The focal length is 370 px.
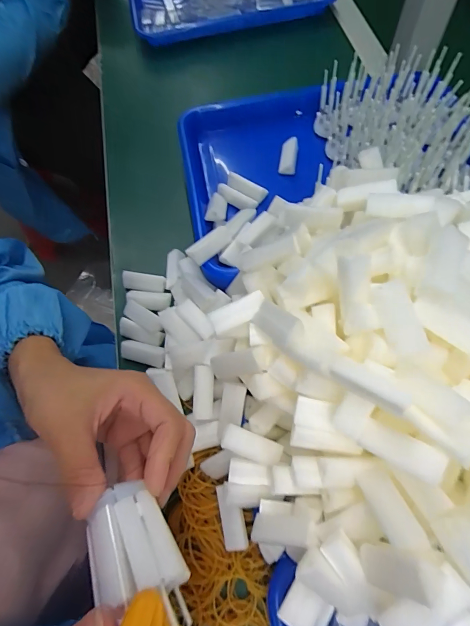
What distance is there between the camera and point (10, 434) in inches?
10.30

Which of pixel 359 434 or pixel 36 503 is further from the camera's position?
pixel 36 503

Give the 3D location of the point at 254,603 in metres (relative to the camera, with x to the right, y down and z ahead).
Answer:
(0.014, 0.220, 0.281)

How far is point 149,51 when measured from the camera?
618mm

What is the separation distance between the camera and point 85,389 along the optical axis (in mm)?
245

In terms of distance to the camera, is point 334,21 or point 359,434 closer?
point 359,434

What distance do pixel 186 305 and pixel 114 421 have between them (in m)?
0.12

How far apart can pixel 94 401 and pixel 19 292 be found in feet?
0.45

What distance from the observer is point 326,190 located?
0.31 m

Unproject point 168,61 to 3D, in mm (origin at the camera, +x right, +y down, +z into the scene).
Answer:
(-111, -420, 622)

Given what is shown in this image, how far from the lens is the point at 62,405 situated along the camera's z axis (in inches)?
9.33

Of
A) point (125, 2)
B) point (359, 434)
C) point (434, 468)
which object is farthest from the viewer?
point (125, 2)

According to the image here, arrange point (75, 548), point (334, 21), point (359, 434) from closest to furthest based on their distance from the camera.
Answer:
point (359, 434) < point (75, 548) < point (334, 21)

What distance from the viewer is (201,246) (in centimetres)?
35.9

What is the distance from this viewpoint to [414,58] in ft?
1.35

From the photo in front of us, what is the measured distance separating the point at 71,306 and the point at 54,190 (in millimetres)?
784

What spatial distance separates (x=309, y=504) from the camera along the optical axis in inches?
9.89

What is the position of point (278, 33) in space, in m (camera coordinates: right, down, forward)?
(0.071, -0.462, 0.616)

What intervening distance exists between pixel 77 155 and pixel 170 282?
29.22 inches

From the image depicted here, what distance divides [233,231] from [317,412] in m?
0.20

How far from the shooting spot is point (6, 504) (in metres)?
0.26

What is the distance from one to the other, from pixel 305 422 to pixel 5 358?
0.772 ft

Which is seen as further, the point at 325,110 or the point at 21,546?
the point at 325,110
